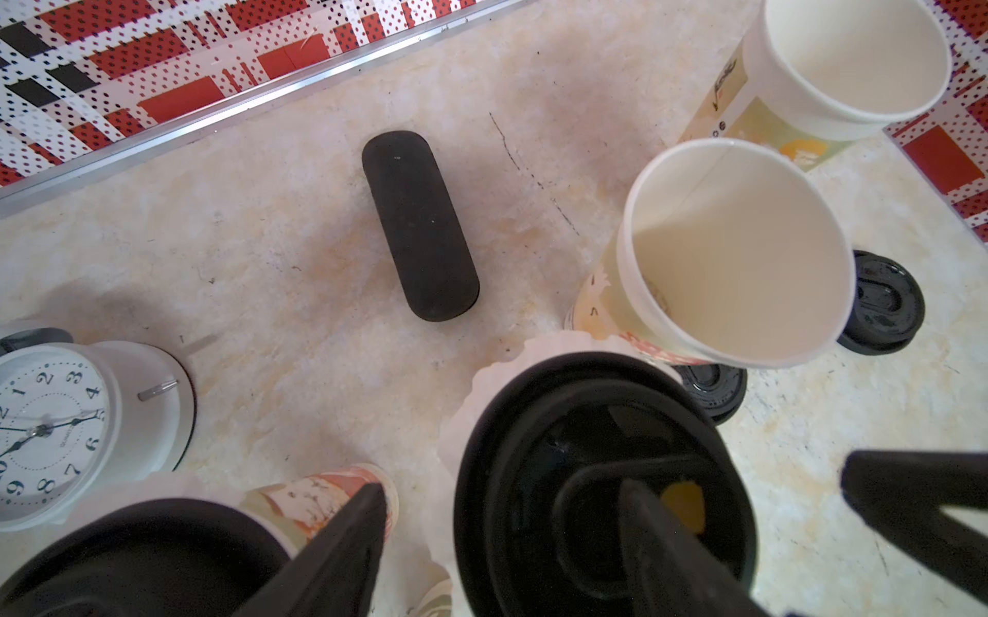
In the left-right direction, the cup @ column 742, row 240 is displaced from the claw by 0.12m right.
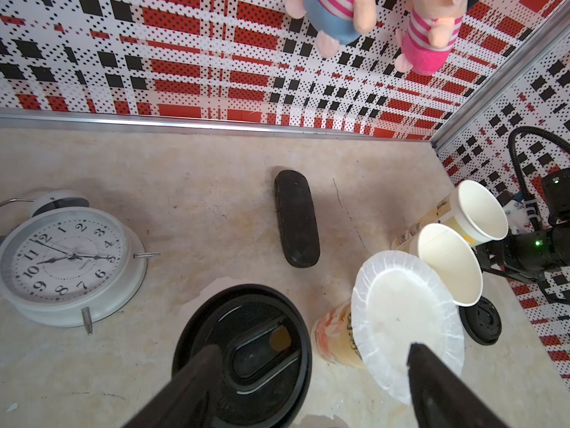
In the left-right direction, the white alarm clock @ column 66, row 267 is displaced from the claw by 0.25m left.
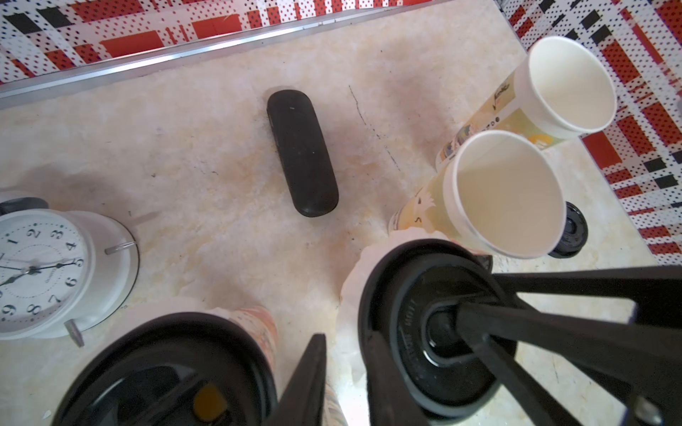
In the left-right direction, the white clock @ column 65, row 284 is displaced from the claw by 0.25m left.
